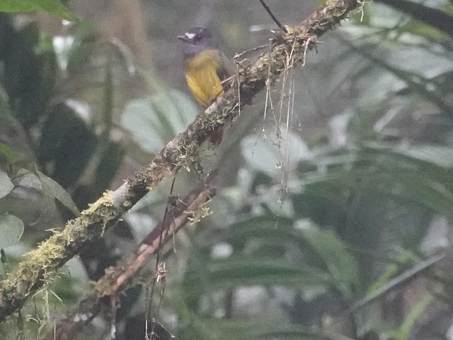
What's the z-distance of pixel x=35, y=97 from the camera?
a) 495 millimetres
b) 109 millimetres
c) 232 millimetres
d) 1056 millimetres
d) 1056 millimetres
which is nearer, pixel x=78, y=61 or pixel x=311, y=198
a) pixel x=311, y=198
b) pixel x=78, y=61
b) pixel x=78, y=61
What is the depth value of the small bird?
a) 5018 millimetres
b) 1205 millimetres
c) 2459 millimetres
d) 591 millimetres
b) 1205 millimetres
Tell me the distance from the viewpoint to pixel x=397, y=166.
a) 1069 millimetres
b) 521 millimetres
a) 1069 millimetres
